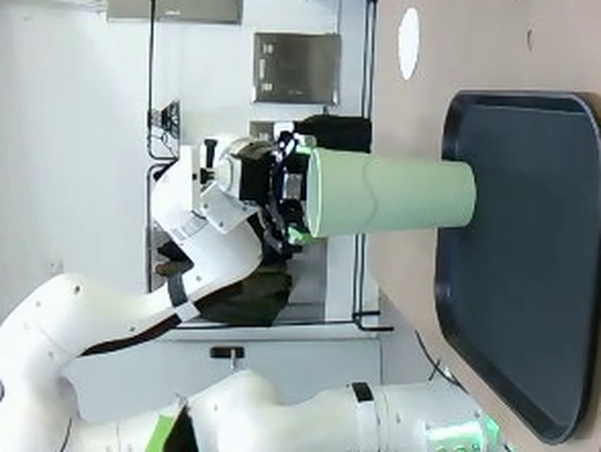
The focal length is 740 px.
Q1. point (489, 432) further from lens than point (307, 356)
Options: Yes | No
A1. No

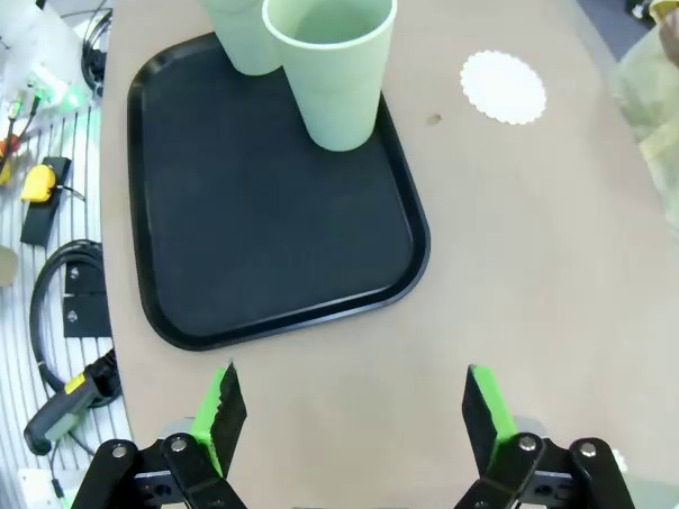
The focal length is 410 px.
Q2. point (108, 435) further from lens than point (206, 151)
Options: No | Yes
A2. Yes

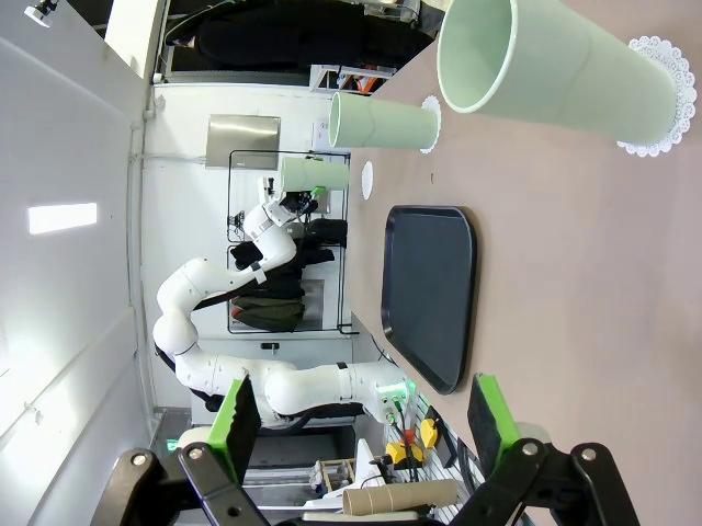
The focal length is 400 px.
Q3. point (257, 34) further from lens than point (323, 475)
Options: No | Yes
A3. No

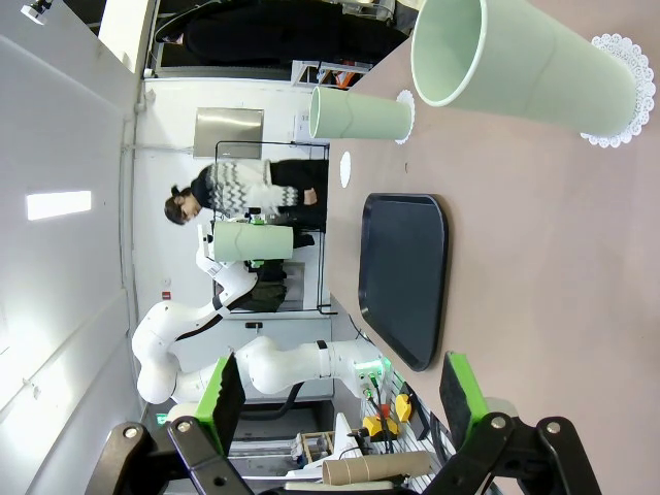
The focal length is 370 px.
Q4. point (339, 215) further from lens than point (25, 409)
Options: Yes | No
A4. No

